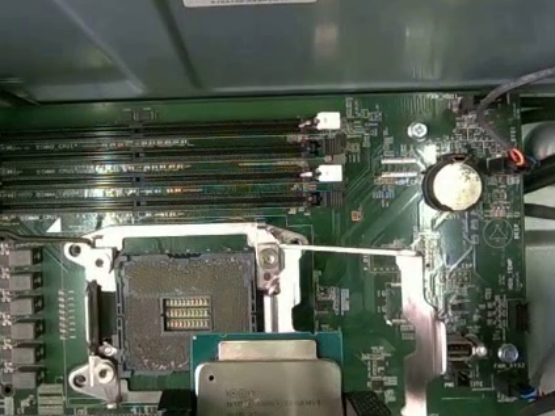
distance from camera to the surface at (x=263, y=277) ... 22 centimeters.
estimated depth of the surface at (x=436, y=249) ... 23 centimeters.
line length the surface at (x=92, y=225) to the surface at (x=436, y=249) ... 15 centimeters.
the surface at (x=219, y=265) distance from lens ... 22 centimeters.
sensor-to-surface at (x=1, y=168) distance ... 21 centimeters.
